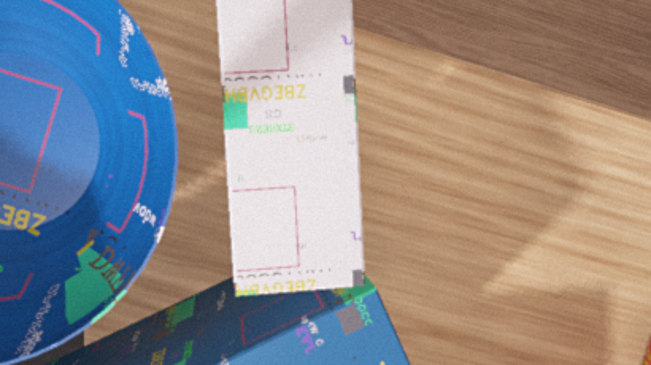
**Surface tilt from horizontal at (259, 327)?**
~90 degrees.

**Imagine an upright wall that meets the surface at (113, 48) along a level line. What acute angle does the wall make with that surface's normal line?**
~54 degrees.

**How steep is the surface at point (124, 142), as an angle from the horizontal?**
~46 degrees.

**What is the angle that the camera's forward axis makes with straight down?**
~12 degrees.

